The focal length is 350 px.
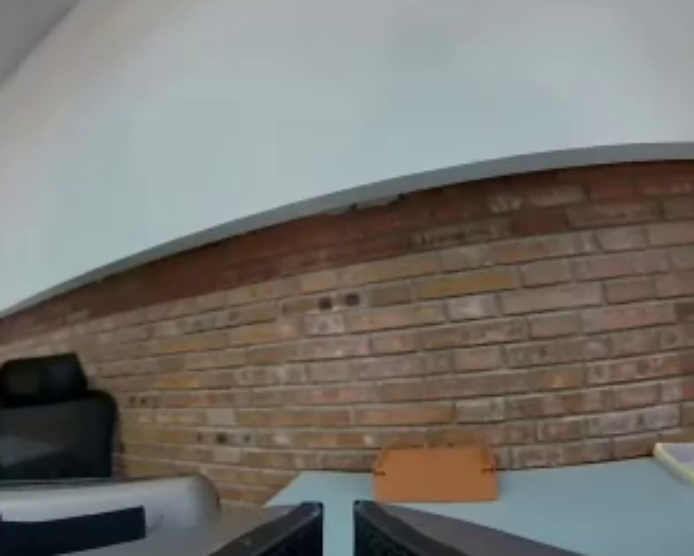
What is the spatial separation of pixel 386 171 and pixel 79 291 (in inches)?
51.57

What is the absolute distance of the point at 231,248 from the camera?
98.6cm

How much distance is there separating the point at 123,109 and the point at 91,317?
79.2 cm

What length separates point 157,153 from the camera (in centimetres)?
95.2

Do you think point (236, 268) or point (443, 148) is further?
point (236, 268)

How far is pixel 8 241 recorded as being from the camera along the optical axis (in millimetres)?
1297

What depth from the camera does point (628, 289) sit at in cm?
66.0

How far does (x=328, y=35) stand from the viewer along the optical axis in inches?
31.93

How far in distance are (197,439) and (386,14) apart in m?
1.284

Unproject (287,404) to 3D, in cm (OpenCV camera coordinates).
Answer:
(-15.9, 33.5, 87.2)

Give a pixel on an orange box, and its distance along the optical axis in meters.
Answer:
(434, 474), 0.591 meters

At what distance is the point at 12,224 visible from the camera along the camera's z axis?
1.290 m

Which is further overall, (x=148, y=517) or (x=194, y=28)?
(x=194, y=28)

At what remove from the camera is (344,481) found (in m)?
0.741

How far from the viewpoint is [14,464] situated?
2.624 feet

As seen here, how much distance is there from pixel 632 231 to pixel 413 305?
0.531 m

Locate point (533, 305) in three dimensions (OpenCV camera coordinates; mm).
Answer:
(412, 52, 723)

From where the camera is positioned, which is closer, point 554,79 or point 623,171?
point 554,79
